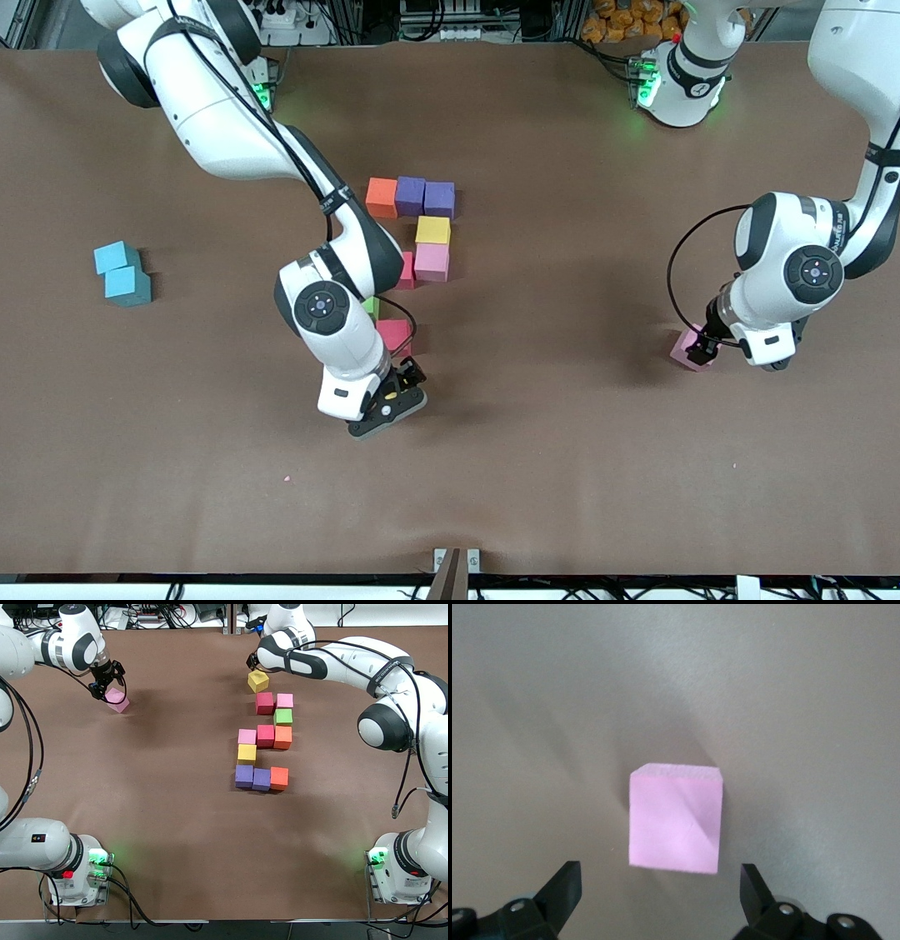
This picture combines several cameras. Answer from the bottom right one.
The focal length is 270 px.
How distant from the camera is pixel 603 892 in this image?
256 millimetres

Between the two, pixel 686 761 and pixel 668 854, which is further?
pixel 686 761

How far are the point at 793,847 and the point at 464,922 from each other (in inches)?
8.71

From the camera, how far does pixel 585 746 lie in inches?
9.29

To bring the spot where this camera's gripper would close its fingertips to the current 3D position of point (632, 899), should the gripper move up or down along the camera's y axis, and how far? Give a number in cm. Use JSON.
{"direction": "down", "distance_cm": 5.4}

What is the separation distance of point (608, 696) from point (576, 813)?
0.108m

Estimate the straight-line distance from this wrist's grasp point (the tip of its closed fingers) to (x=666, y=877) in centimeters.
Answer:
8.9

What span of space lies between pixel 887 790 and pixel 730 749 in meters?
0.130

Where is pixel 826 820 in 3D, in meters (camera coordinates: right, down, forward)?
(0.124, 0.038, 0.225)

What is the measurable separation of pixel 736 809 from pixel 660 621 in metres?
0.166

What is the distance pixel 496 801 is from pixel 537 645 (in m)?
0.145

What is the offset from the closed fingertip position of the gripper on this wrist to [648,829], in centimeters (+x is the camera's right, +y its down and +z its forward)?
(-0.9, -2.6, 1.4)

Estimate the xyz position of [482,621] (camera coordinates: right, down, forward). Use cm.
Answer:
(-16.6, -13.0, 22.8)

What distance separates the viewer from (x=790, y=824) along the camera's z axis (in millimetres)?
229

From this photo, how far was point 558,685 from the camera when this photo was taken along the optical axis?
9.06 inches

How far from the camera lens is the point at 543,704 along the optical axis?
0.234 m

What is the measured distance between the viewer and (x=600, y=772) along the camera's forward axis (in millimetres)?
238

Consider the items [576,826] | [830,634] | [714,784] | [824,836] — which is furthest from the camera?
[576,826]

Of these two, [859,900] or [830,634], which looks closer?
[830,634]

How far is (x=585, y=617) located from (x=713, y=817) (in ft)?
0.623

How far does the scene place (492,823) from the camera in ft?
0.841

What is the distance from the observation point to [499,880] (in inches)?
10.43

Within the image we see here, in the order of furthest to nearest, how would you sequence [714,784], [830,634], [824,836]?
[824,836] → [830,634] → [714,784]

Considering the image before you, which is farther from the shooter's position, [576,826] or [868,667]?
[576,826]

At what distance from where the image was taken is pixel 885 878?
22.8 cm

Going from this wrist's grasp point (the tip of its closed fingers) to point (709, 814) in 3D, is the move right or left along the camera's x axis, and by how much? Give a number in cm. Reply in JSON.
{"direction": "right", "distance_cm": 3.1}

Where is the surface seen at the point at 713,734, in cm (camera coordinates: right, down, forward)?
(3.0, -3.3, 22.4)
